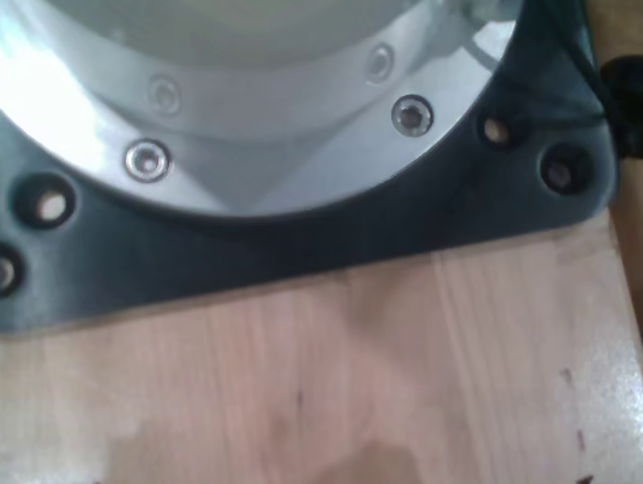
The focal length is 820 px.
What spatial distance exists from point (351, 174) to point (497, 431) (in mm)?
68

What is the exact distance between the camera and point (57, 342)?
176mm

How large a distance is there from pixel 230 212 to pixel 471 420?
71 mm

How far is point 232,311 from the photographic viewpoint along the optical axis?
0.180 m

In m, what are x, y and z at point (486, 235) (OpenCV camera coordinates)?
(0.037, -0.002, 0.182)

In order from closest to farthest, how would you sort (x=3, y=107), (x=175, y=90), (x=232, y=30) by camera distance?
(x=232, y=30)
(x=175, y=90)
(x=3, y=107)

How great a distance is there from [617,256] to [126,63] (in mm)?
126

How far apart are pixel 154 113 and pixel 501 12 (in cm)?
6.6

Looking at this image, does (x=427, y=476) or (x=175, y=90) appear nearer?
(x=175, y=90)

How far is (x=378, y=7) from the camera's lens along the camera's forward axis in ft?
0.302

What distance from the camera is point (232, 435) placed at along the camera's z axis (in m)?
0.177

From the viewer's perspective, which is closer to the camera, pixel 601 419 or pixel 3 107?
pixel 3 107

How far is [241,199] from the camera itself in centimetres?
16.0

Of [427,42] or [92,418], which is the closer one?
[427,42]

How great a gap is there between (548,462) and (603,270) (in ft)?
0.148

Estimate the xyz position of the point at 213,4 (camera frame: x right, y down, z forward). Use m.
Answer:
(-0.011, -0.024, 0.085)

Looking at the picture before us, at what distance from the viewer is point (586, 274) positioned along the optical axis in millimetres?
187

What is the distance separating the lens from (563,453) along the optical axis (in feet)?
0.595

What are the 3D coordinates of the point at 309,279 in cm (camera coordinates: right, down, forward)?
(-0.3, 0.8, 18.2)

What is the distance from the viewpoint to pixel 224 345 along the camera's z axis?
0.586ft

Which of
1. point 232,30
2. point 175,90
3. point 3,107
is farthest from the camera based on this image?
point 3,107

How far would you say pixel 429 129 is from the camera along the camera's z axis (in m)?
0.163
